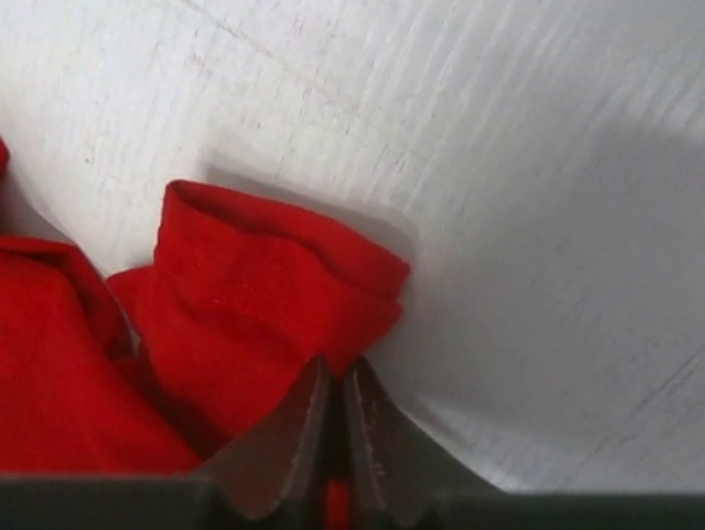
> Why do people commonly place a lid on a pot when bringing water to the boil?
A lid retains heat and steam, so the water boils more quickly.
> Tell me the distance from the camera to pixel x=700, y=166. (Unit: cm) Digits only.
10.3
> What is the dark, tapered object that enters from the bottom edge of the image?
It is the gripper belonging to the device that carries the camera.
> Please report the distance between the lens and pixel x=395, y=308. (Unit: cm) Digits only.
13.5
> Between pixel x=265, y=56 and pixel x=689, y=49, which is at greater depth?
pixel x=265, y=56
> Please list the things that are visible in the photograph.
Red fabric, a pale surface, dark gripper fingers
> Depth check: is pixel x=628, y=134 in front of the red cloth at pixel x=255, y=313 from the camera's point of view? True or false?
true
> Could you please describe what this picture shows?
The picture shows a dark gripper at a folded piece of bright red fabric, which lies on a pale, streaked surface.
